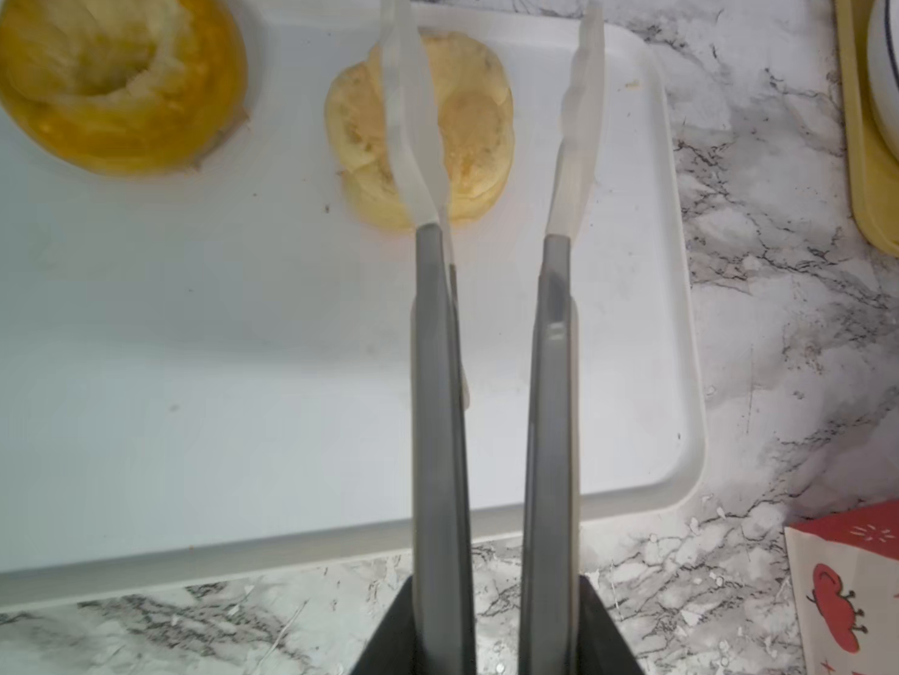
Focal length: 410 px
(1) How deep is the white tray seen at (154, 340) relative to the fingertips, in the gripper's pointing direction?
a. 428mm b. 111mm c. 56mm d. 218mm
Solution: b.
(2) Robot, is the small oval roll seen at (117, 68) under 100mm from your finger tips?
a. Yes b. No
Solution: b.
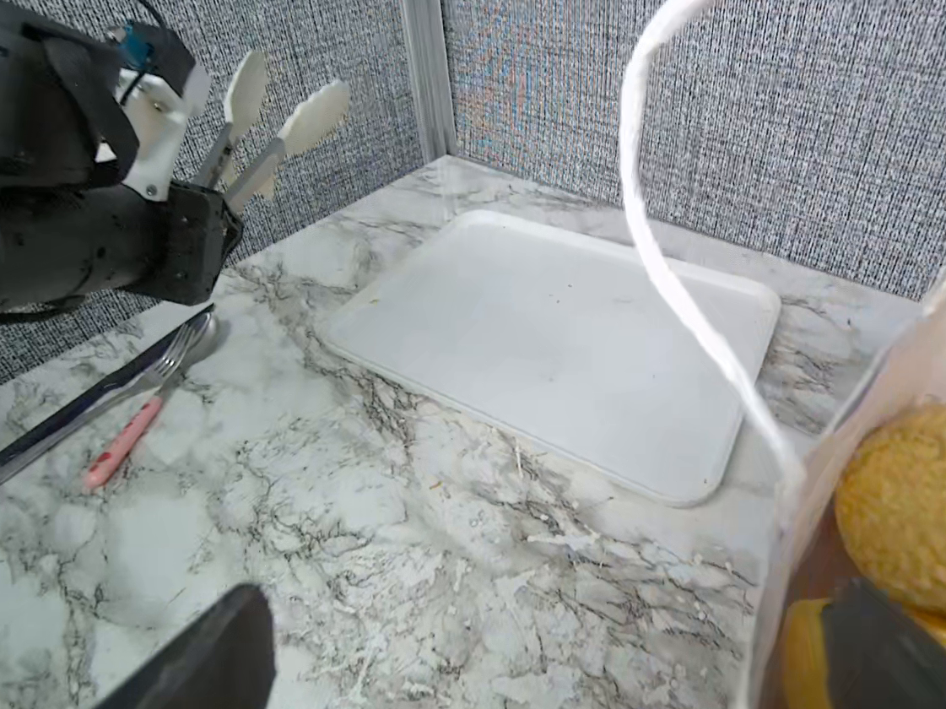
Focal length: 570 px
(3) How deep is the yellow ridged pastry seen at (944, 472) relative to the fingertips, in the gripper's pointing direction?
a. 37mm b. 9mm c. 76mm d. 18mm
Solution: c.
